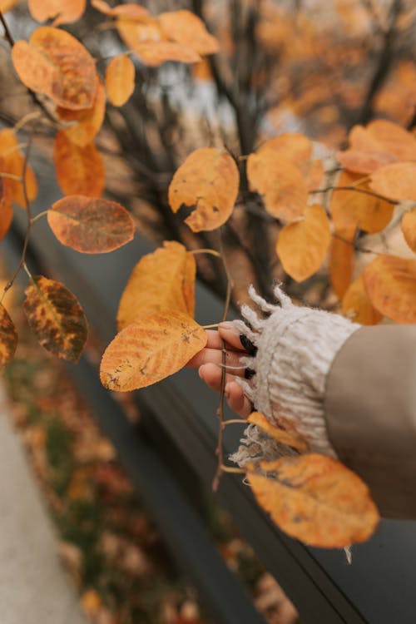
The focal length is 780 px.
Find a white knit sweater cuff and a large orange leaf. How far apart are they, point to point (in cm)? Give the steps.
White knit sweater cuff: pixel (292, 365), depth ≈ 53.1 cm
Large orange leaf: pixel (315, 500), depth ≈ 44.9 cm
Offset across the image ≈ 7.2 cm
Depth offset = 53.1 − 44.9 = 8.2 cm
Total distance = √(offset across the image² + depth offset²) = √(7.2² + 8.2²) = 10.9 cm
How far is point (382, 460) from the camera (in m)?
0.485
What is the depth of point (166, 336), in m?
0.544
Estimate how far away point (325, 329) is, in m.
0.525
